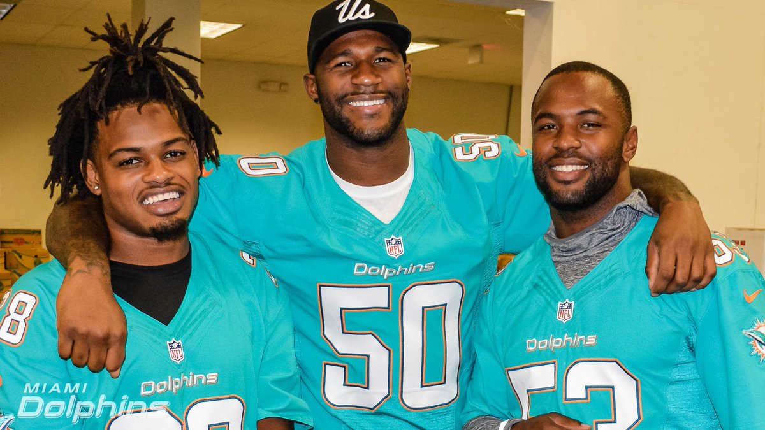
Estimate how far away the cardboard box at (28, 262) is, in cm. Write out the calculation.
Opposite edges: (3, 259), (50, 259)
Real size ≈ 34.9 cm
Apparent size = 50 - 3 = 47 px
Focal length ≈ 750 px
Distance from the camera = focal length * real size / apparent size = 750 * 34.9 / 47 = 556.9 cm
